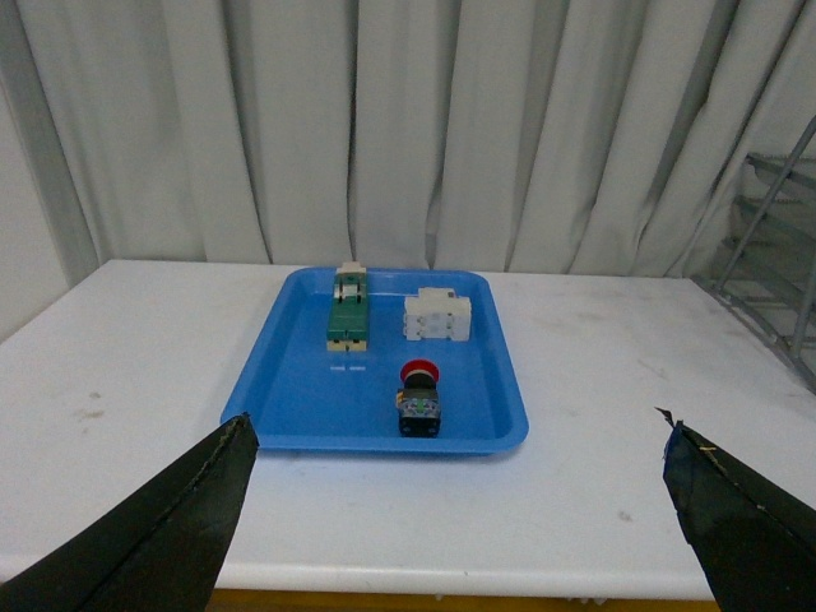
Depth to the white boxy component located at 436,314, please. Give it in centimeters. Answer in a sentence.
Seen from the camera, the white boxy component located at 436,314 lies at a depth of 58 cm.

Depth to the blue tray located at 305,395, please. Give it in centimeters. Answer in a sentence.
Seen from the camera, the blue tray located at 305,395 lies at a depth of 50 cm.

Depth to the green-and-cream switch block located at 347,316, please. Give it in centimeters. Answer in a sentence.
Seen from the camera, the green-and-cream switch block located at 347,316 lies at a depth of 58 cm.

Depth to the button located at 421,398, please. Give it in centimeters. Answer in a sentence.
Seen from the camera, the button located at 421,398 lies at a depth of 46 cm.

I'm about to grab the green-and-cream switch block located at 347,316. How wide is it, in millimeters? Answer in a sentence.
Width-wise, the green-and-cream switch block located at 347,316 comes in at 42 mm.

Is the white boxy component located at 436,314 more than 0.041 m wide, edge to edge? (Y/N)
Y

